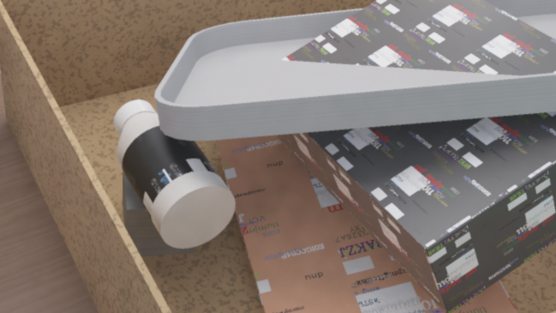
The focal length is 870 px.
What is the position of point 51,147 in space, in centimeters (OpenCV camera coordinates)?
(-15.1, -0.6, 57.4)

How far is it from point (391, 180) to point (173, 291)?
0.177 meters

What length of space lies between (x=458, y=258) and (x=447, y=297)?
0.027 metres

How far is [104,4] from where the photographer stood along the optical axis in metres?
0.678

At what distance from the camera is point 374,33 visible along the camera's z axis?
0.628 metres

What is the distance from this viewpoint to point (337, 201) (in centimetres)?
60.8

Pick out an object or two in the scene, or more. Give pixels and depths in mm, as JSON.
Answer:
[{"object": "bottle", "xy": [171, 179], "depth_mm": 532}, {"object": "box", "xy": [462, 171], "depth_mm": 505}, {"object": "tray", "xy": [264, 74], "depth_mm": 615}]

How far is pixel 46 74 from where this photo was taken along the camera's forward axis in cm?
69.3

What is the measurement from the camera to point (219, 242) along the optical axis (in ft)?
2.073

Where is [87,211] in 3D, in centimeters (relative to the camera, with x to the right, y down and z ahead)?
(-11.6, 3.4, 52.7)

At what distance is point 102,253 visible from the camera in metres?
0.522

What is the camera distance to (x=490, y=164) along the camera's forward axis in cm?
50.1

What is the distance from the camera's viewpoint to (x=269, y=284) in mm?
583

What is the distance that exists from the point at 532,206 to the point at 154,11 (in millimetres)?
354
